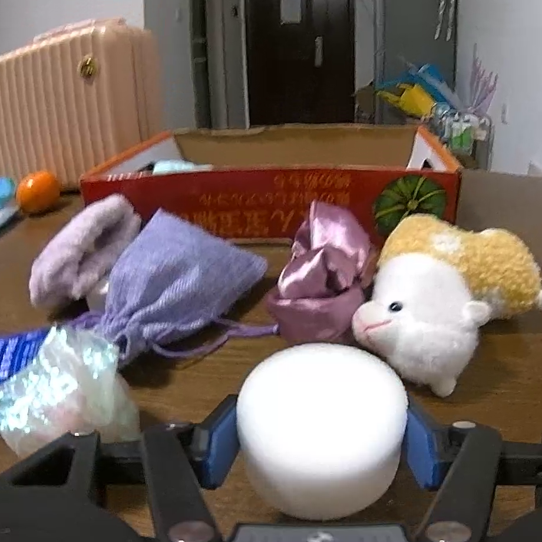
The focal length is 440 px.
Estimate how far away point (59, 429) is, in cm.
13.6
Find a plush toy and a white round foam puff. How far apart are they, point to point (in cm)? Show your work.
Plush toy: at (443, 278), depth ≈ 21.9 cm
White round foam puff: at (321, 412), depth ≈ 11.9 cm
Difference across the image ≈ 7.5 cm
Depth difference = 21.9 - 11.9 = 10.0 cm
Total distance = √(difference across the image² + depth difference²) = √(7.5² + 10.0²) = 12.5 cm
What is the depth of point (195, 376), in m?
0.23
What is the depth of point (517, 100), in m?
1.50
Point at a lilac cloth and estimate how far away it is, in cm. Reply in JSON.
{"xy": [76, 260], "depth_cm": 26.1}
